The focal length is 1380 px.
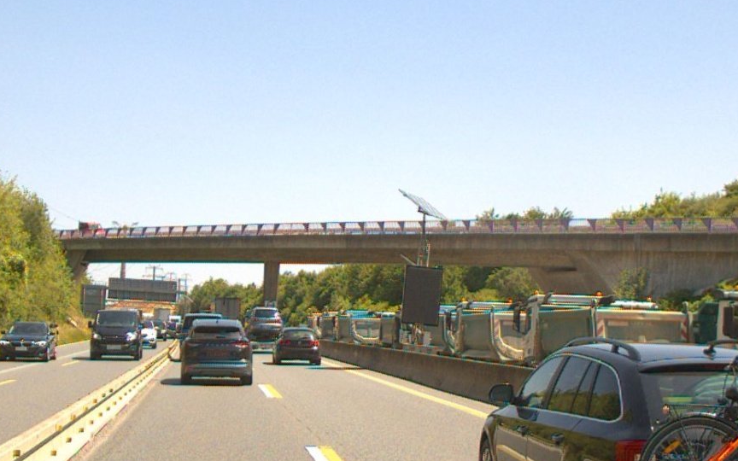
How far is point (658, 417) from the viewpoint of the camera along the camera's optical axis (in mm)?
7596

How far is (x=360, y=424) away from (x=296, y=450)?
4537mm

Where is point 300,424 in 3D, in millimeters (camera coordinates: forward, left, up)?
(21210, 1064, -2858)

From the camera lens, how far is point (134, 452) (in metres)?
15.9

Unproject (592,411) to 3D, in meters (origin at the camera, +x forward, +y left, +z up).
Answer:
(9.06, -1.44, -1.12)

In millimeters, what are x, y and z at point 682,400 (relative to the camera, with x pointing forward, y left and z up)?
(7672, -1709, -891)

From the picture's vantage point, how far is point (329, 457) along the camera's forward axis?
1598 centimetres

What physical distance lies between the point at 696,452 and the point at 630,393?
0.50 meters

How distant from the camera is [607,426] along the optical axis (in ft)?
28.6

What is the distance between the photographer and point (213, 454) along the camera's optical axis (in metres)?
16.0

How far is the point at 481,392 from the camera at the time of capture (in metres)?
31.0

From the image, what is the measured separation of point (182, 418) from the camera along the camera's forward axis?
21851mm

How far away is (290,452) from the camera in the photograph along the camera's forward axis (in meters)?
16.5

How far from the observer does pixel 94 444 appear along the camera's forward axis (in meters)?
16.8
